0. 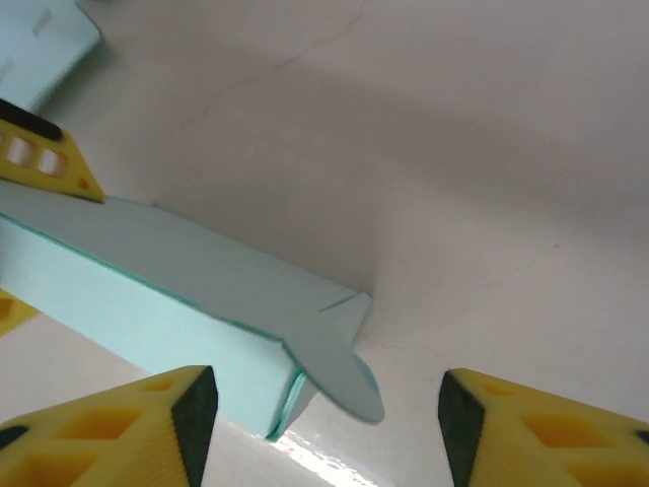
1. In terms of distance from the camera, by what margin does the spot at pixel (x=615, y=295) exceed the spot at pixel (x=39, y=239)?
My estimate is 55 mm.
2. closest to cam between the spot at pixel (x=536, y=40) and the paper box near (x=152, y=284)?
Closer: the paper box near (x=152, y=284)
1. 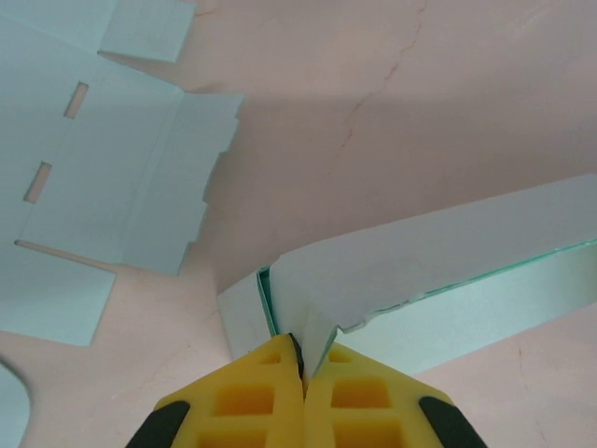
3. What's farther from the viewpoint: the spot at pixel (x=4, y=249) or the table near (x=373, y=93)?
I think the table near (x=373, y=93).
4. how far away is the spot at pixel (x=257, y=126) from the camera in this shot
I'd say 212 mm.
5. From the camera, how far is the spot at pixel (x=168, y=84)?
Somewhere near 198 mm.
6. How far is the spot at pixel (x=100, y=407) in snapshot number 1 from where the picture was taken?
That's 166 mm.
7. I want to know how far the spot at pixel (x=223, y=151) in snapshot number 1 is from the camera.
About 173 mm.
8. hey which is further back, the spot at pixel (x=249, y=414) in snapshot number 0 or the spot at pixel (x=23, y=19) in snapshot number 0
Farther: the spot at pixel (x=23, y=19) in snapshot number 0
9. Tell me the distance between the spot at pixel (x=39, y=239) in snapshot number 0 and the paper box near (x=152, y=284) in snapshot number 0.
I get 47 mm.
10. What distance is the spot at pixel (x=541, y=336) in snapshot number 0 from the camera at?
About 199 mm from the camera.
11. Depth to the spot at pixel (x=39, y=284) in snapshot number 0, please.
I'd say 143 mm.
